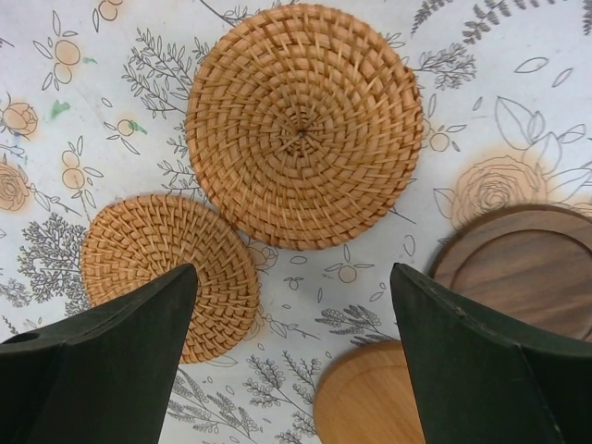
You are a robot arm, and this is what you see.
Q: If the goal is to move the gripper away from the wood coaster at column 364, row 401, is the correct sideways direction left or right?
A: left
Q: Is the gap between the gripper fingertips and the woven rattan coaster at column 302, row 124 larger than 4 cm, measured in a straight line? Reply YES or NO.
A: YES
Q: In image coordinates, must the woven rattan coaster at column 302, row 124 move up or down to reach the wood coaster at column 364, row 401?
A: down
